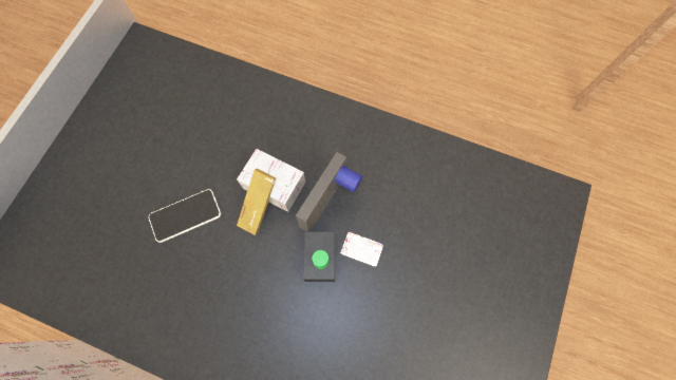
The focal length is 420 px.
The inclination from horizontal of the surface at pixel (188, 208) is 0 degrees.
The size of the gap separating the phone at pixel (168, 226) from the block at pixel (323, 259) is 20.8 cm.
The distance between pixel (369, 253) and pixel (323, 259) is 13.7 cm.
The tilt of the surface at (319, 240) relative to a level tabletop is 0 degrees.
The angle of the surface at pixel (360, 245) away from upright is 90 degrees.
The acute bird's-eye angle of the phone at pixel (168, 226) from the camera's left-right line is 25 degrees.
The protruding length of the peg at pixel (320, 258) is 4.2 cm.
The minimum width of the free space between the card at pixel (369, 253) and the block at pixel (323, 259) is 1.4 cm.
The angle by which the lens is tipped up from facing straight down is 18 degrees.
